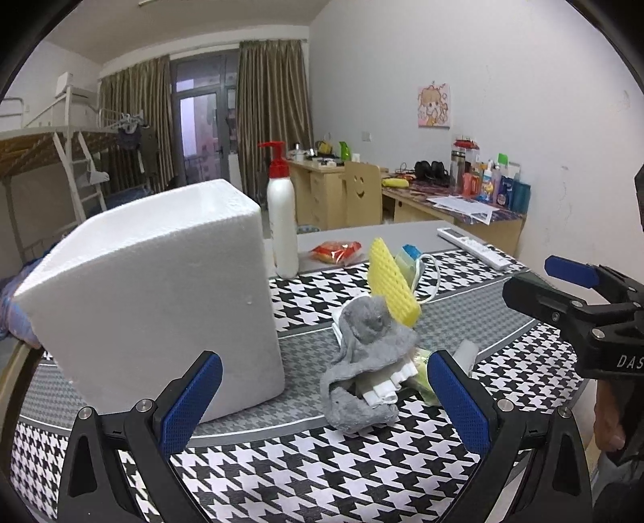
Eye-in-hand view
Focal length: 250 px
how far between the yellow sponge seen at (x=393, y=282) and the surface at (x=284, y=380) 5.0 in
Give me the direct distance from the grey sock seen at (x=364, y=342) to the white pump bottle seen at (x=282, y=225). 8.5 in
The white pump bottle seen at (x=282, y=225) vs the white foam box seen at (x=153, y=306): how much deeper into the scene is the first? 8.7 in
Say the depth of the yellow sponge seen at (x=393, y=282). 8.3 in
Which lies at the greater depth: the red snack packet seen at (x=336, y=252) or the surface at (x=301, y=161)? the surface at (x=301, y=161)
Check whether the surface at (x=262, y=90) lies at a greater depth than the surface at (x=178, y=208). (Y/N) Y
